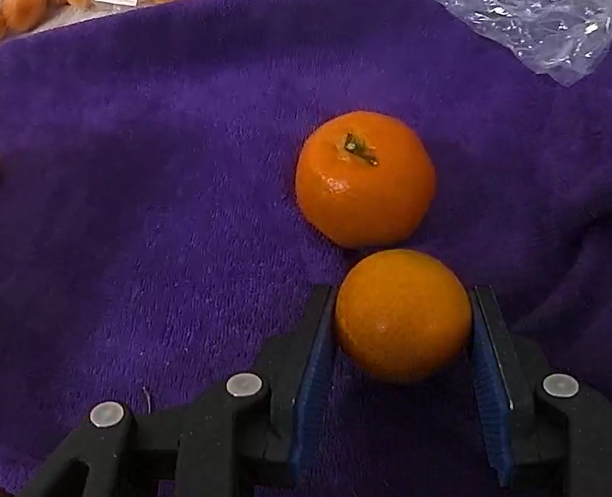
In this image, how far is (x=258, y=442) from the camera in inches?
2.90

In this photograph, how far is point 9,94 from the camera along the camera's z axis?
8.83 inches

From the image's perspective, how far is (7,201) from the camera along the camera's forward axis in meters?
0.197

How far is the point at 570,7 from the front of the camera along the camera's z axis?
12.9 cm

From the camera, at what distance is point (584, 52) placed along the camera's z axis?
123 millimetres

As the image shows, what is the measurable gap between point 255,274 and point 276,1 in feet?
0.397

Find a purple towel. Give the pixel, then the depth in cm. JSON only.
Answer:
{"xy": [155, 136], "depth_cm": 19.6}

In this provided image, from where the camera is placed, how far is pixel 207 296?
5.96 inches

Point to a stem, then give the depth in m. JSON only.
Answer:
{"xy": [355, 145], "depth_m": 0.124}

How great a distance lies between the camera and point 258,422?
78mm

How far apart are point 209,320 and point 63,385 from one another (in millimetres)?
63

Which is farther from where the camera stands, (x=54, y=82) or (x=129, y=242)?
(x=54, y=82)

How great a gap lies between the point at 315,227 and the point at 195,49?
0.385 ft

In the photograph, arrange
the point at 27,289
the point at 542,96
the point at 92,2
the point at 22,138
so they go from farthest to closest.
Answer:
the point at 92,2
the point at 22,138
the point at 27,289
the point at 542,96

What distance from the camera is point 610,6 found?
11.8cm

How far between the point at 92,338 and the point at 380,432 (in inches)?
4.05

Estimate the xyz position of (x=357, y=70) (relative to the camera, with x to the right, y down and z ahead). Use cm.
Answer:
(2.1, -7.6, 18.6)

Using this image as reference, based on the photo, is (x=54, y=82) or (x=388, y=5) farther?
(x=54, y=82)

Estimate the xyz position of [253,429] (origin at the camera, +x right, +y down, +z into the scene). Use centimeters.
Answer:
(-1.0, 3.2, 7.7)
